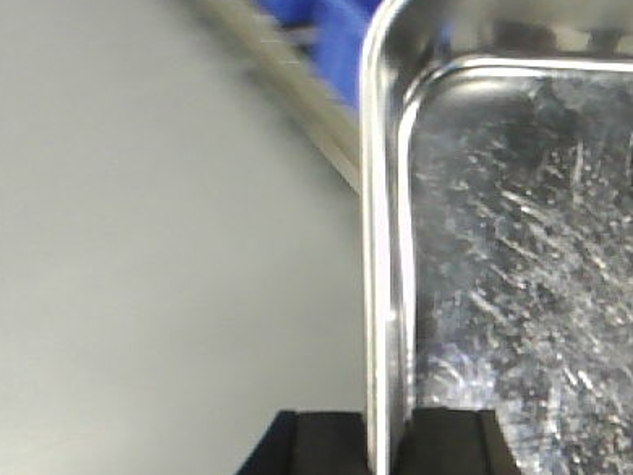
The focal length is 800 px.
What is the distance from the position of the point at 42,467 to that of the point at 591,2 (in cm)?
121.8

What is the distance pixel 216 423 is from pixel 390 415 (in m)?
1.021

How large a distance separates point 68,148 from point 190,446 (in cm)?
56.0

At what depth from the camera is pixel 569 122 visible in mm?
161

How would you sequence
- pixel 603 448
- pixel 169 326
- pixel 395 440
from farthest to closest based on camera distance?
pixel 169 326 → pixel 603 448 → pixel 395 440

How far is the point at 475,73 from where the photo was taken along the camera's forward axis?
0.529 ft

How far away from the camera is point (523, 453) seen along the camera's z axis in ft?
0.484

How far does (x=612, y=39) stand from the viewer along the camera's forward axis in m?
0.166

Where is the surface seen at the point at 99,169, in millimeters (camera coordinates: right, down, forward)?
(-366, -116, 1385)

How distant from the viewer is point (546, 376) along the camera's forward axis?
5.80 inches

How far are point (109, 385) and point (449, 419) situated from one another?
1219mm

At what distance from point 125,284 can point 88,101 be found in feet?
1.242

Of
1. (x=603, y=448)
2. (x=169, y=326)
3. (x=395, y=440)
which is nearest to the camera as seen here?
(x=395, y=440)

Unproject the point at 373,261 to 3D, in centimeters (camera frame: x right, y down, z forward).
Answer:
(1.1, 0.5, 15.0)

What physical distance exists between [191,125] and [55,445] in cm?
57.1

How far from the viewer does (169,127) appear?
1426 millimetres

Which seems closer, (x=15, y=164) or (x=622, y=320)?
(x=622, y=320)

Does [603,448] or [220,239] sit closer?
[603,448]

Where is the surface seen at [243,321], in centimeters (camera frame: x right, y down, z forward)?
(-10.0, 11.6, 111.0)

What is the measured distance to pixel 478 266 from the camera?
151 millimetres

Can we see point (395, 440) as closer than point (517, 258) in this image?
Yes

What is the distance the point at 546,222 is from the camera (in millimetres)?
155

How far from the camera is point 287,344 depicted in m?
1.163
